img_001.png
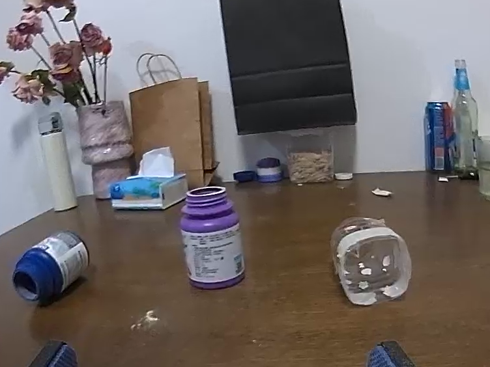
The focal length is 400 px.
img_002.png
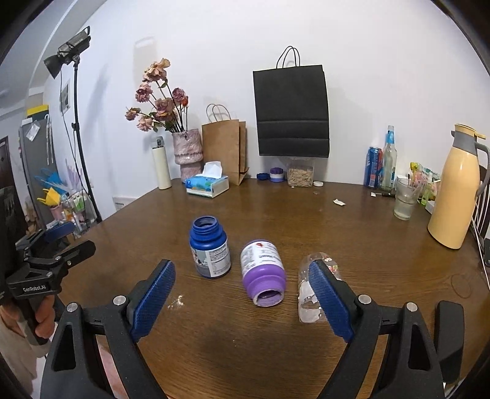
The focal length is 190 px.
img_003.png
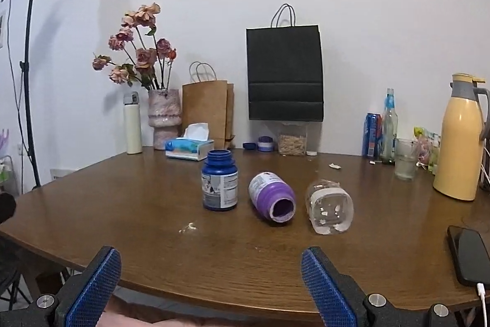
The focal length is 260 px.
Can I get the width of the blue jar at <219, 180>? approximately 0.061 meters
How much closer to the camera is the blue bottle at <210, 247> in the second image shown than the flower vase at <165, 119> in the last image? 0.654 meters
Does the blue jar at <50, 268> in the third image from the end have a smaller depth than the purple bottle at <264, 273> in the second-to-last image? no
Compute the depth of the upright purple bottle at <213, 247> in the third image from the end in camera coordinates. approximately 0.399 meters
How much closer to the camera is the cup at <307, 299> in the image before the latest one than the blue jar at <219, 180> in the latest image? 0.222 meters
